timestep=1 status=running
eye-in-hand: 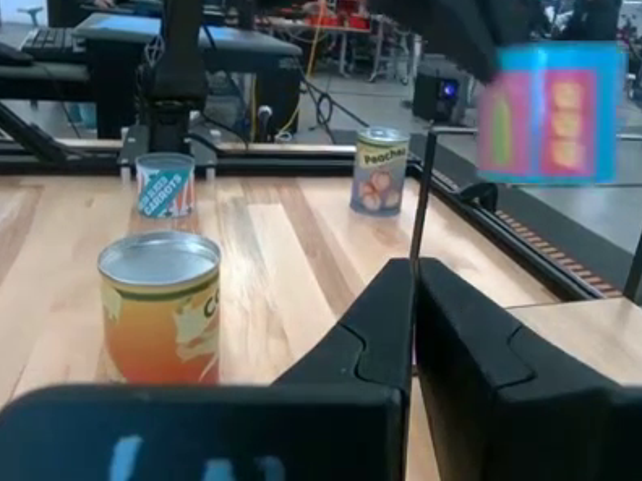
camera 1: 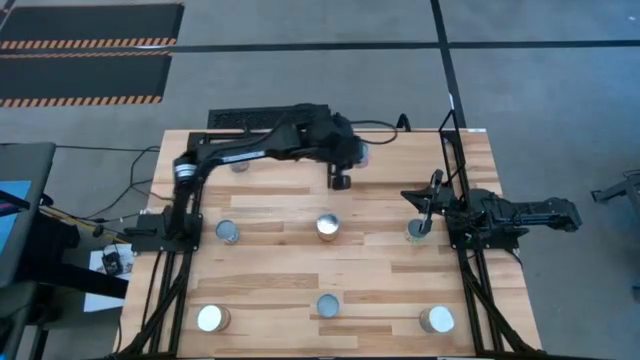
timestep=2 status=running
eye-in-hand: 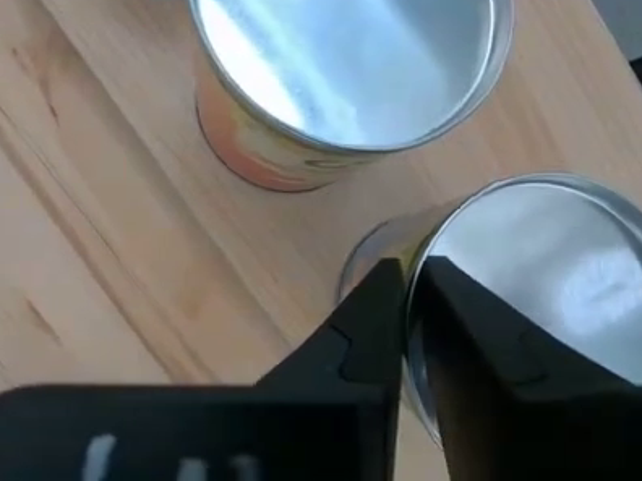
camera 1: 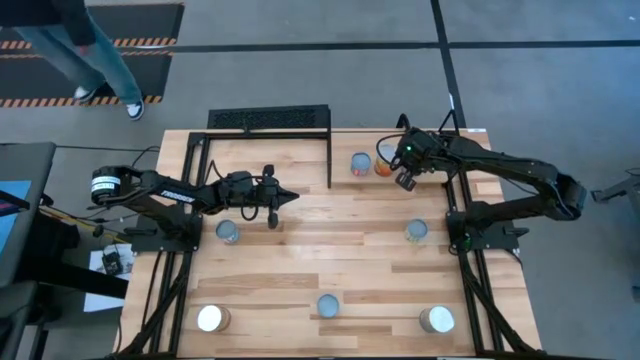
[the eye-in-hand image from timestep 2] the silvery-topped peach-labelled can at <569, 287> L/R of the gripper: right
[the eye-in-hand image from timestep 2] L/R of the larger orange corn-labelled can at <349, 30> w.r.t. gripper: left
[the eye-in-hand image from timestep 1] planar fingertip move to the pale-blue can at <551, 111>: right 6.8 centimeters, up 1.1 centimeters
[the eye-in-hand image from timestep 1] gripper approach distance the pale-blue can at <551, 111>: 11.5 centimeters
